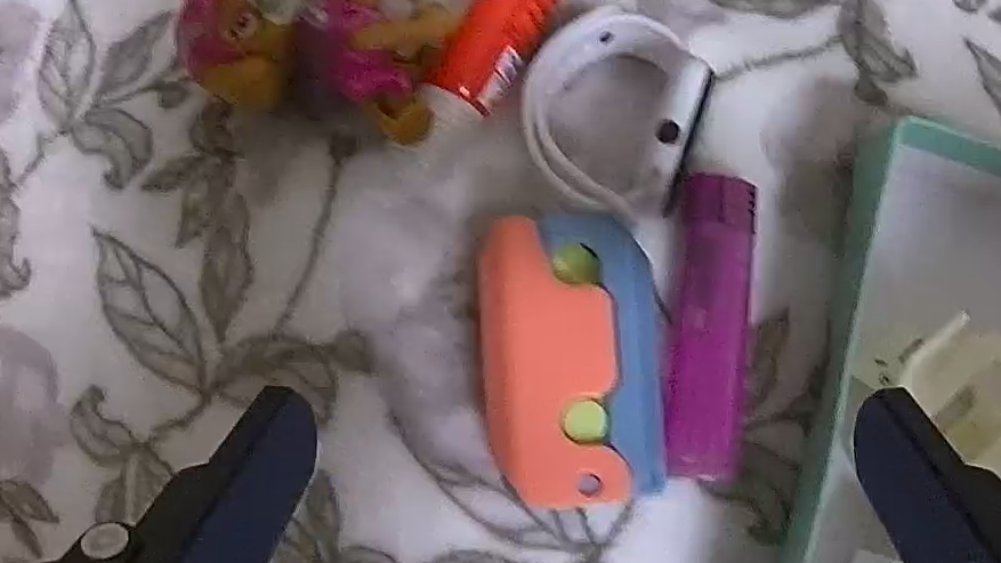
Moving the patterned lighter away from the photo's centre by pulling: which side is the puller on, right or left? Answer in JSON.
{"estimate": "right"}
If the robot turns its camera a little to the right, does the patterned lighter move toward the middle of the view? Answer in JSON.
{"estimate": "yes"}
